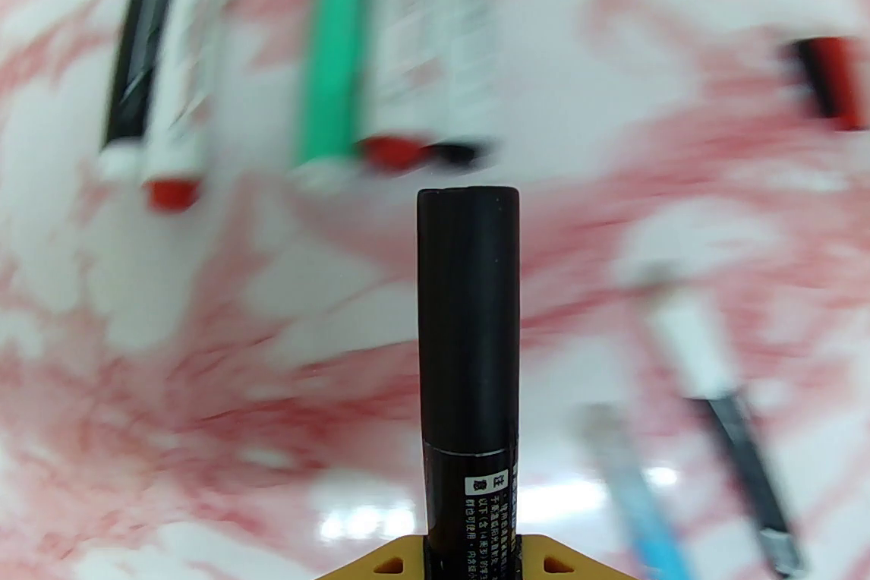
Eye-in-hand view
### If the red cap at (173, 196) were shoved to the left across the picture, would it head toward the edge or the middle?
the edge

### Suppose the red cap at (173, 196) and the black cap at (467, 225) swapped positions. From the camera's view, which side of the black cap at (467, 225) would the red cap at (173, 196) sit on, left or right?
right

